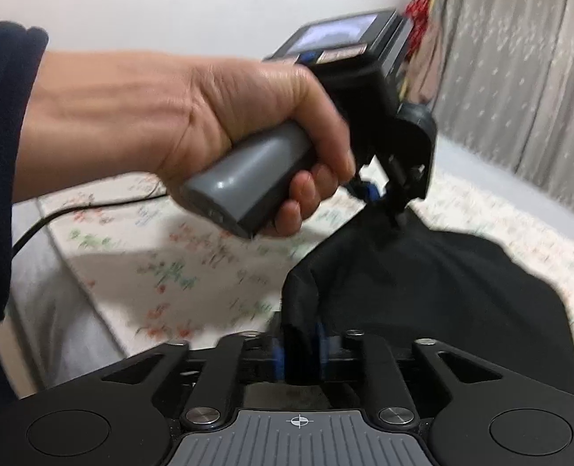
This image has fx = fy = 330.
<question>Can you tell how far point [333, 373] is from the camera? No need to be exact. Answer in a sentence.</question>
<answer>Along the camera's viewing axis, point [333, 373] is 90 millimeters out.</answer>
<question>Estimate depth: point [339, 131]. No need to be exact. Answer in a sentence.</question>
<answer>The camera's distance to point [339, 131] comes out to 163 millimeters.</answer>
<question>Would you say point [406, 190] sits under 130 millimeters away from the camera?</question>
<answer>no</answer>
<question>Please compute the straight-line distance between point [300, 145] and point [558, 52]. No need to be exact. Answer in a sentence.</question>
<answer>A straight line from point [300, 145] to point [558, 52] would be 2408 millimeters long.</answer>
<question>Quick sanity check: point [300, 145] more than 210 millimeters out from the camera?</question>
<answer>no</answer>
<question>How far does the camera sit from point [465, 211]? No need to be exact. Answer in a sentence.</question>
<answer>The camera is separated from point [465, 211] by 423 millimeters.</answer>
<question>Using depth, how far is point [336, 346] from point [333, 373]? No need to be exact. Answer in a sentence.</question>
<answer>The Euclidean distance from point [336, 346] to point [333, 373] measures 9 millimeters.</answer>
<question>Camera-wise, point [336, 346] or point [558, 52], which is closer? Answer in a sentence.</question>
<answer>In this photo, of point [336, 346] and point [558, 52], the one closer to the camera is point [336, 346].</answer>
